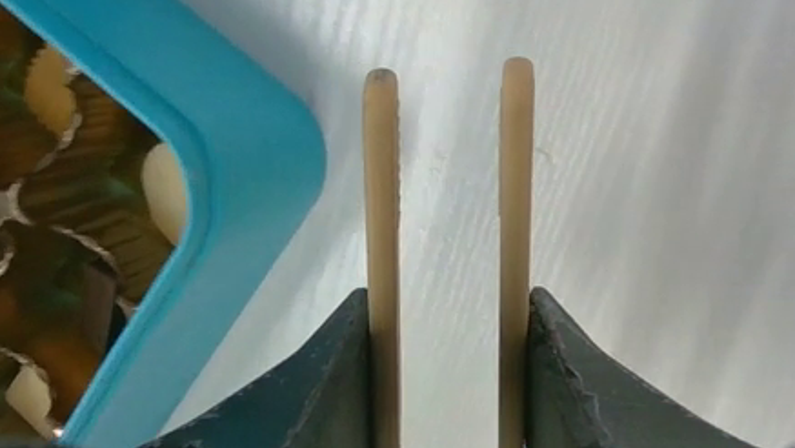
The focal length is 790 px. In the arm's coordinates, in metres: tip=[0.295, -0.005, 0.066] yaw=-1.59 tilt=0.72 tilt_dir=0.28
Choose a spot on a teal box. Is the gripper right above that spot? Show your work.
Teal box: at (237, 139)
Spot straight below the gripper: (509, 235)
Gap right in the image ≈ -0.054 m
Gap up in the image ≈ 0.028 m
Image right, in the arm's axes = (cos(yaw), sin(yaw)) = (cos(-1.59), sin(-1.59)) = (-0.019, -1.000)
Image up, in the arm's axes = (-sin(yaw), cos(yaw)) = (1.000, -0.019)
Move = gap right × image right + gap up × image up = -0.054 × (-0.019, -1.000) + 0.028 × (1.000, -0.019) = (0.029, 0.053) m
Target = tip + move = (0.295, -0.005) + (0.029, 0.053) = (0.324, 0.048) m
Length of the move = √(0.029² + 0.053²) = 0.060 m
Lined up (within 0.02 m)? 0.060 ≥ 0.02, so no
